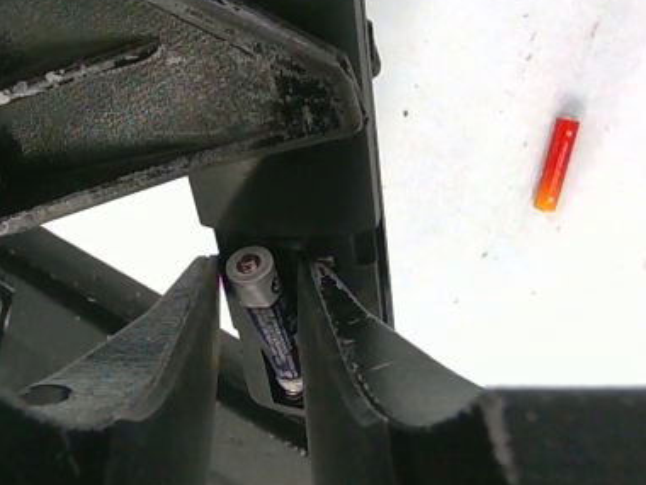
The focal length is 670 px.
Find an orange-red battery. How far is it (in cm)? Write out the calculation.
Location: (565, 133)
Edge pixels: (544, 210), (568, 118)
Size in pixels = sqrt((568 - 544)**2 + (210 - 118)**2) = 95 px
Physical size ~ 4.3 cm
Depth = focal length * physical size / size in pixels = 670 * 4.3 / 95 = 30.3 cm
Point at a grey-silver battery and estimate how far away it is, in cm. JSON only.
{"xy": [250, 268], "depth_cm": 14.6}
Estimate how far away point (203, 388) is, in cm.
9.4
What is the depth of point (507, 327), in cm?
33.0
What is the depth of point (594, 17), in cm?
29.7
